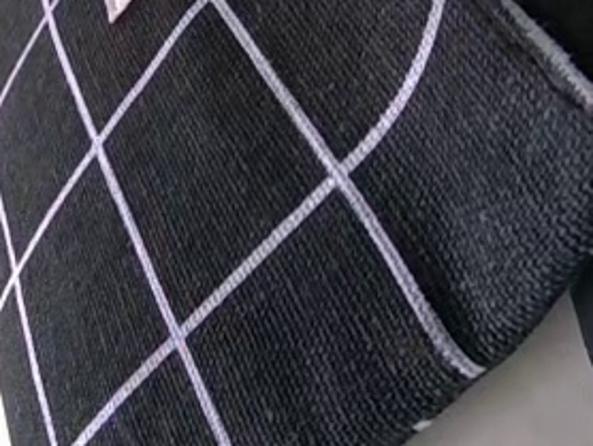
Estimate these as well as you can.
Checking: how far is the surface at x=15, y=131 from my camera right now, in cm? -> 18.6
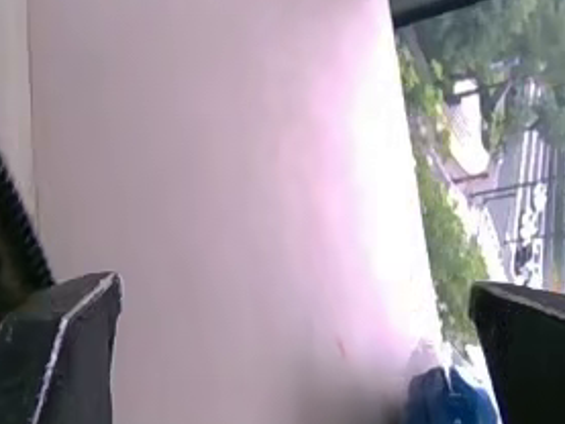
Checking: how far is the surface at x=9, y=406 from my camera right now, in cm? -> 6.5
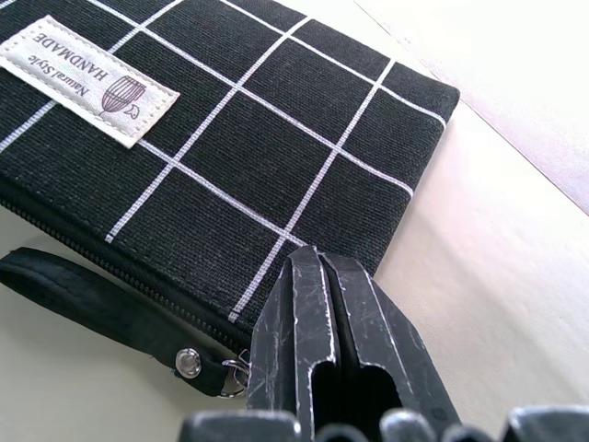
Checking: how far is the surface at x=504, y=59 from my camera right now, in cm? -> 19.0
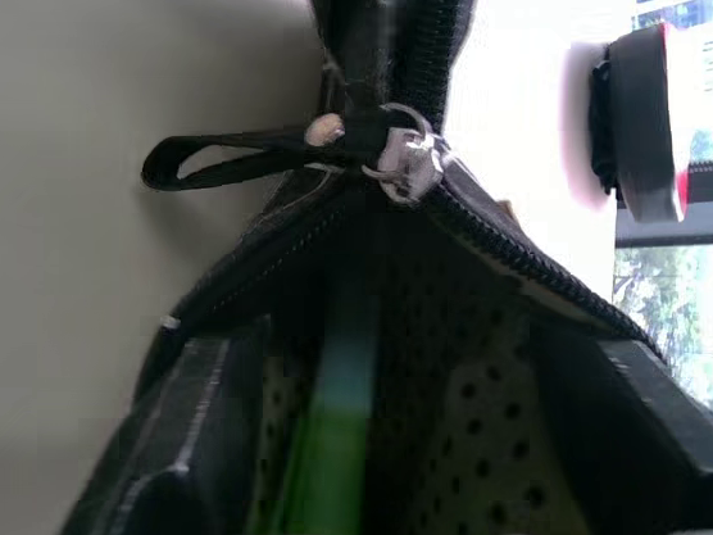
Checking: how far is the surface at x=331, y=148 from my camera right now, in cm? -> 8.2
